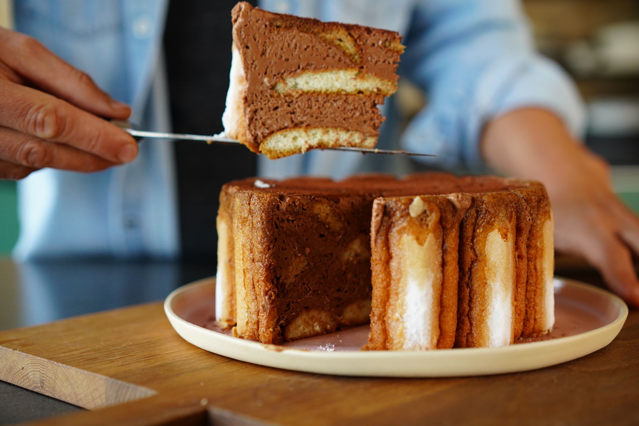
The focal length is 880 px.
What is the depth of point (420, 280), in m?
0.481
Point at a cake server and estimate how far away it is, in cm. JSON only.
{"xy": [231, 141], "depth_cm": 52.7}
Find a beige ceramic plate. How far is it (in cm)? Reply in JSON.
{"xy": [346, 358], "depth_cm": 44.0}
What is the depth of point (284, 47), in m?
0.518
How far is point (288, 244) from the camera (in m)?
0.533
